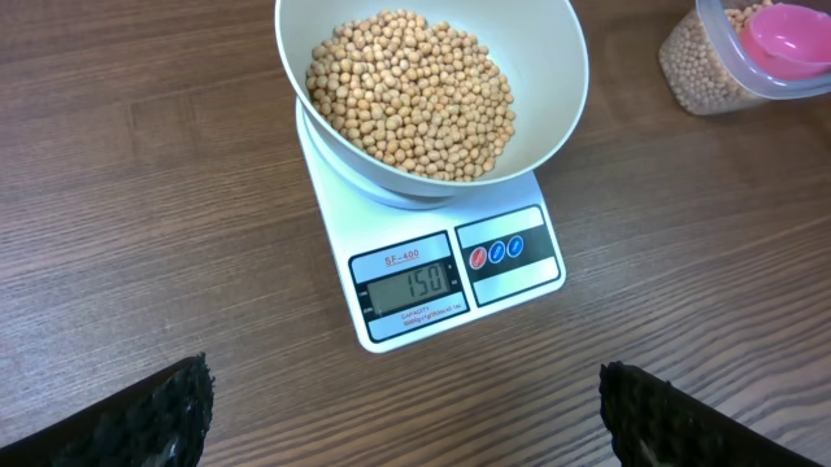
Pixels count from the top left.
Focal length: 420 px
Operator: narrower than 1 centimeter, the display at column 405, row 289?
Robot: nope
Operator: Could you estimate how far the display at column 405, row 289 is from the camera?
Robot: approx. 26.6 centimeters
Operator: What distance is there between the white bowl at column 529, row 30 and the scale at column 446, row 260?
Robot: approx. 15.4 centimeters
